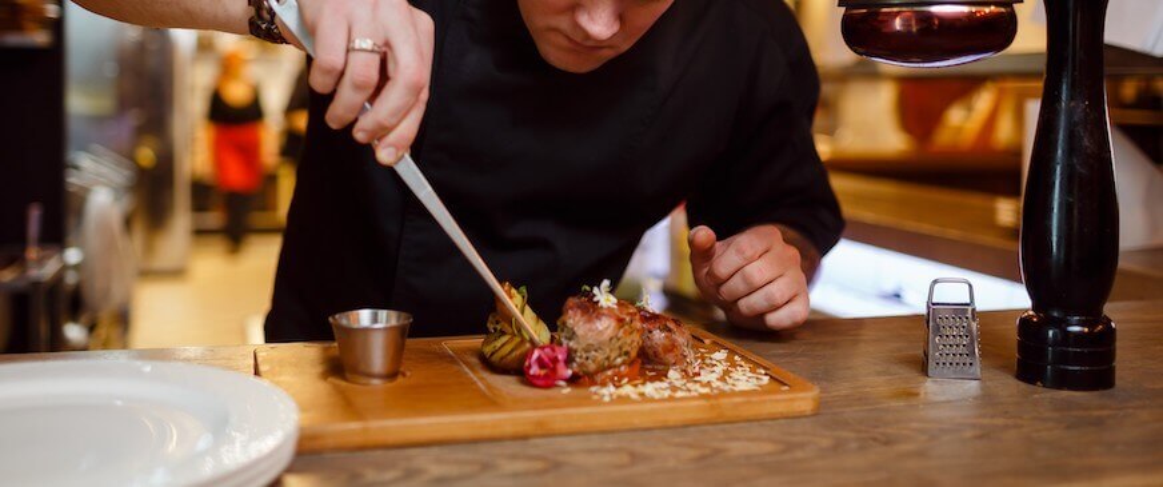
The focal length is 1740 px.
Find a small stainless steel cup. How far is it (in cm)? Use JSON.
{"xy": [371, 343], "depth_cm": 139.8}
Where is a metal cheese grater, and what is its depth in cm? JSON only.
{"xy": [951, 336], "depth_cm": 153.2}
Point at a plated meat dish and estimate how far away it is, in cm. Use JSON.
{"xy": [599, 339], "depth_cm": 143.5}
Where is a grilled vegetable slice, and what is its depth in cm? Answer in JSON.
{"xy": [511, 334], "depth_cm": 148.1}
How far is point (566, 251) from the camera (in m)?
1.864
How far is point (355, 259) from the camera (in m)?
1.896
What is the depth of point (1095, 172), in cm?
149.4
